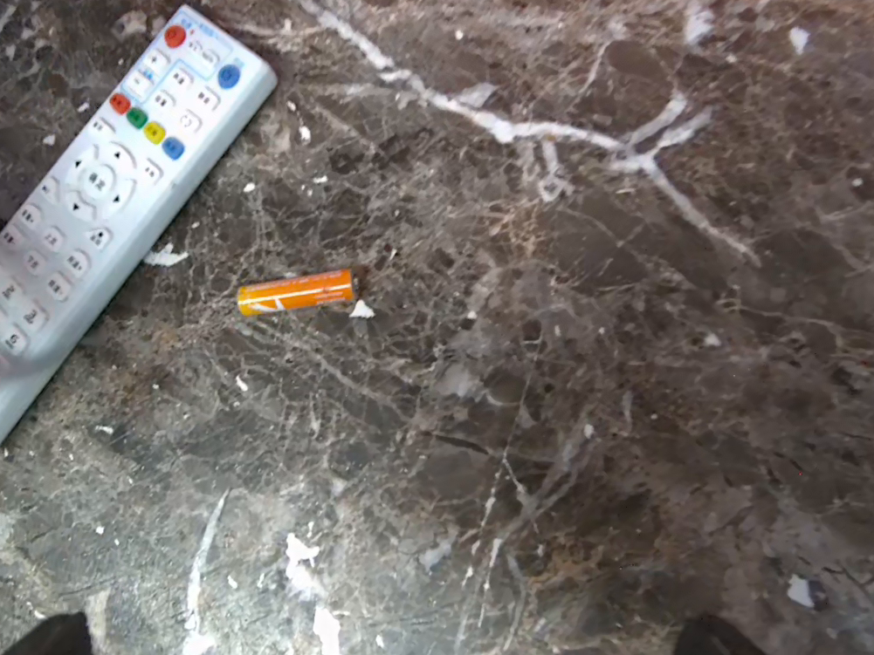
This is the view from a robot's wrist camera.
Question: Do you know how far the fingertips are from the batteries?
Answer: approximately 5.0 inches

